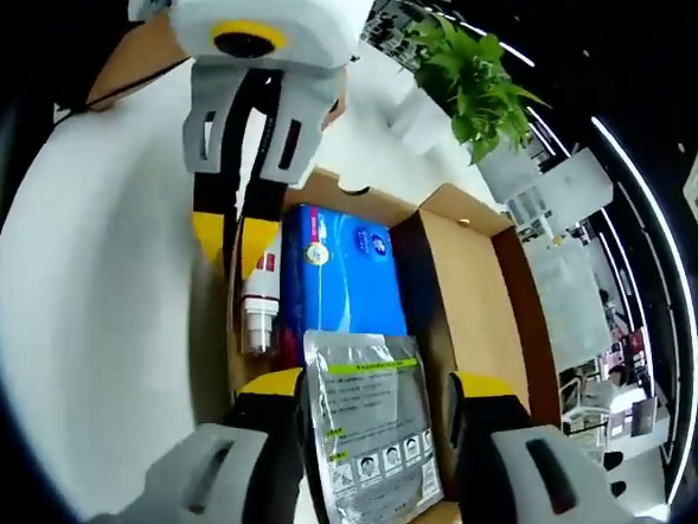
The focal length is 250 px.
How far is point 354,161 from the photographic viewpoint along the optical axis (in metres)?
0.38

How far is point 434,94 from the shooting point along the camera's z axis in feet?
1.34

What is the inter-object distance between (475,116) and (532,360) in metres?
0.46

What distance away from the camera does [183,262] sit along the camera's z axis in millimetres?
181

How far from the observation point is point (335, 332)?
16.8cm

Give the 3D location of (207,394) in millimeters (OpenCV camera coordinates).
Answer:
(-110, 100, 150)

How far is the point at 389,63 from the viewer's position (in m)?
1.03

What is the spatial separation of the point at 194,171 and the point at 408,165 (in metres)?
0.46

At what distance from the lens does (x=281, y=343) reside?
0.581 ft

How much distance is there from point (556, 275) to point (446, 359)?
0.85 meters

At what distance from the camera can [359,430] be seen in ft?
0.45

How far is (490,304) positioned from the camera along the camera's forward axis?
24.2 cm

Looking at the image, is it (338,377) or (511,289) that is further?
(511,289)

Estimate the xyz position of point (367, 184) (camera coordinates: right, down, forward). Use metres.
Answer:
(0.028, -0.120, 0.373)

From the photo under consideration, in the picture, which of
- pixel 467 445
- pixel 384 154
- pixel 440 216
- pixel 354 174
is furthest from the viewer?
pixel 384 154

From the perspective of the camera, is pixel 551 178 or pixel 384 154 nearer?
pixel 384 154

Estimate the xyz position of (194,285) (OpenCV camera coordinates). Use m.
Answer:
(-0.130, 0.019, 0.181)

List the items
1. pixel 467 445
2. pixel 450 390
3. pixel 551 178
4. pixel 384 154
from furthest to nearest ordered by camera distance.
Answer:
pixel 551 178 > pixel 384 154 > pixel 450 390 > pixel 467 445

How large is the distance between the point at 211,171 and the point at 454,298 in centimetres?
21.3

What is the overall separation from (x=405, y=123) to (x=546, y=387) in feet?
1.85

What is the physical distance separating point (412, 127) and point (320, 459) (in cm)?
58.7

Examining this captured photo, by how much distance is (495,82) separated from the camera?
1.142ft

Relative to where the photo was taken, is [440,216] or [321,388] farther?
[440,216]
